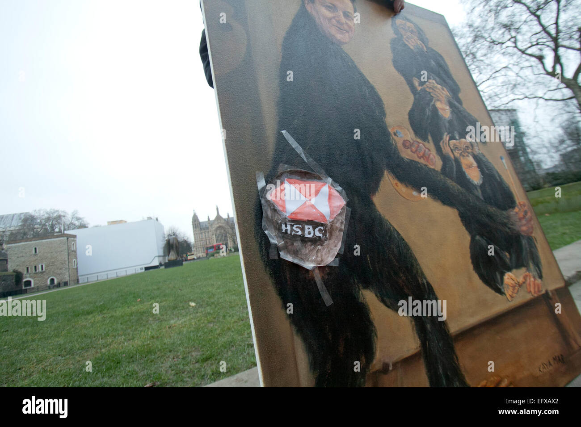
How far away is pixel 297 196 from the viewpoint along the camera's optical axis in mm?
1454

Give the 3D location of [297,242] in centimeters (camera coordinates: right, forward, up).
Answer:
(3, 142, -14)

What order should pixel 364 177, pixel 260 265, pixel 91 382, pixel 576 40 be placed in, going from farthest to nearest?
1. pixel 576 40
2. pixel 91 382
3. pixel 364 177
4. pixel 260 265

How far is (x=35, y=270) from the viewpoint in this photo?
25125mm

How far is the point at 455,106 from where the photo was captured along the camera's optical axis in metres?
2.67

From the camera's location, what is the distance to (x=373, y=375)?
142 centimetres

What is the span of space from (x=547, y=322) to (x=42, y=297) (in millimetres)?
18876

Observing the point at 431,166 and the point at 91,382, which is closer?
the point at 431,166

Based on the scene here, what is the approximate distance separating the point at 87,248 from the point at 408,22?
39917 millimetres

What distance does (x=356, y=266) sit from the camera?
1572 millimetres

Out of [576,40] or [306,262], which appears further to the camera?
[576,40]

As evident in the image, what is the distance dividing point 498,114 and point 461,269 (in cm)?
953

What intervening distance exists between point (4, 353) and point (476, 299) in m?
5.99

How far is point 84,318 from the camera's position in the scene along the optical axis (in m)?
5.95

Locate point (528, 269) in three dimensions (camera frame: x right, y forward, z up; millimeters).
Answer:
(1950, 2377, -457)

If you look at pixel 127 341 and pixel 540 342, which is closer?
pixel 540 342

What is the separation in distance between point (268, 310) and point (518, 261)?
2242 mm

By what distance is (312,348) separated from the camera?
1.31 meters

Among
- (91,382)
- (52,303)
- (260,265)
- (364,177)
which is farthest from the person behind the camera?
(52,303)

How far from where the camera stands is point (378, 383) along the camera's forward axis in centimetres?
142

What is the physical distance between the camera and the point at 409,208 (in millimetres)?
1971

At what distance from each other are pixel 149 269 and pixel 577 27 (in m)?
37.5

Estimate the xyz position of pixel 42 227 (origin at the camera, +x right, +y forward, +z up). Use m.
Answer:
(-24.23, 28.31, -1.38)
